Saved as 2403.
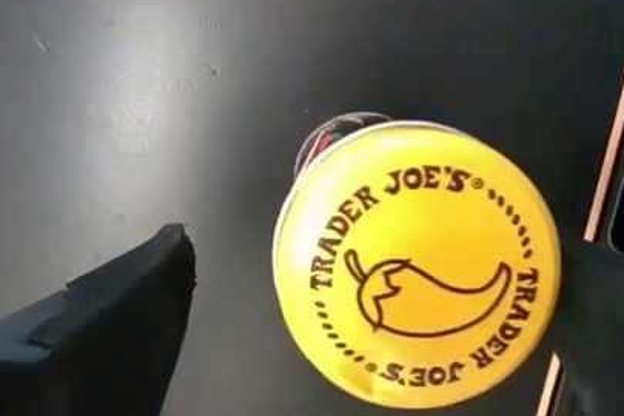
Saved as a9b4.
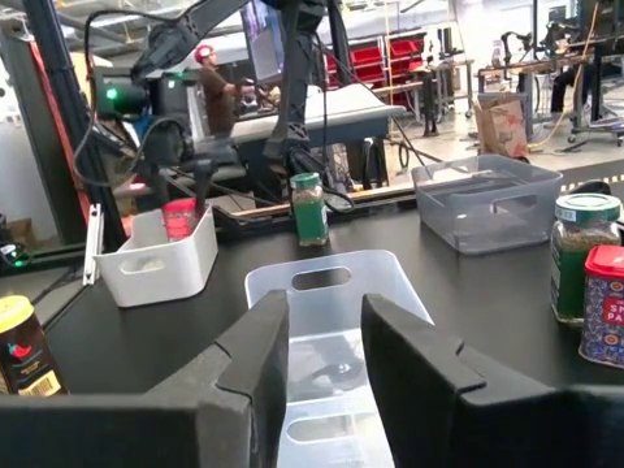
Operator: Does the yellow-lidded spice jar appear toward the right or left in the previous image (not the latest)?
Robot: right
